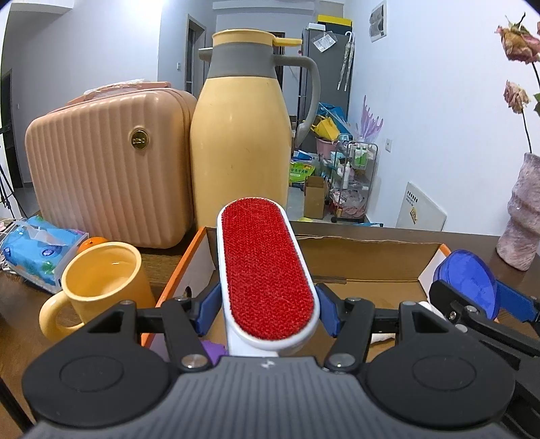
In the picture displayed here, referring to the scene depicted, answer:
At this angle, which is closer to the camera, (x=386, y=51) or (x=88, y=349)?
(x=88, y=349)

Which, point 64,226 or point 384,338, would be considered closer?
point 384,338

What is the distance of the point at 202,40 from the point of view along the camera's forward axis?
3.021 meters

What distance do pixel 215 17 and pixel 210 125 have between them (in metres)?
4.726

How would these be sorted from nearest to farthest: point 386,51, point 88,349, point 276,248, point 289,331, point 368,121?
point 88,349 < point 289,331 < point 276,248 < point 386,51 < point 368,121

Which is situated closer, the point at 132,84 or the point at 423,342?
the point at 423,342

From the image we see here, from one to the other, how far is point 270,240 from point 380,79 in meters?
2.042

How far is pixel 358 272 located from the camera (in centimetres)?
32.4

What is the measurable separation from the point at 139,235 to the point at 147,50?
8.300 feet

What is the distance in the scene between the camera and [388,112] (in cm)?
153.7

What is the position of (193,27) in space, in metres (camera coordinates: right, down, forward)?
(-1.076, -2.809, 2.653)

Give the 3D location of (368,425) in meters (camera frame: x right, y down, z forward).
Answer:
(0.020, 0.040, 0.036)

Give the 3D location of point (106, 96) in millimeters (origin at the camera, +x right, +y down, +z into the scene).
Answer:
(-236, -187, 275)

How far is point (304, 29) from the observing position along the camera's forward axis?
2147mm

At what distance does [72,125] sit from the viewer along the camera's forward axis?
0.250 m

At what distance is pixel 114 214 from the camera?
12.65 inches

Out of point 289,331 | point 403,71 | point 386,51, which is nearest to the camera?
point 289,331

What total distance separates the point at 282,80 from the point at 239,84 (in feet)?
13.663

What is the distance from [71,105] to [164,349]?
0.368m

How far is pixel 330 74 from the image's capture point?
236.3 cm

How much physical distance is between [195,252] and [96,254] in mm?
122

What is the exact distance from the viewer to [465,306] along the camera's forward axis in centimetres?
11.0

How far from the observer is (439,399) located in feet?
0.122
